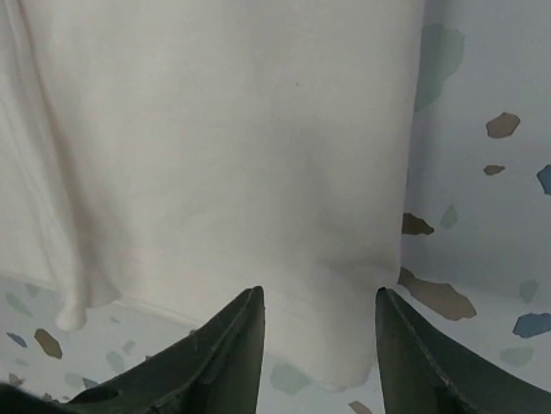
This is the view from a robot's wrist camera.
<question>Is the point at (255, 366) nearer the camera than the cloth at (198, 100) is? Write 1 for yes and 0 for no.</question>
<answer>1</answer>
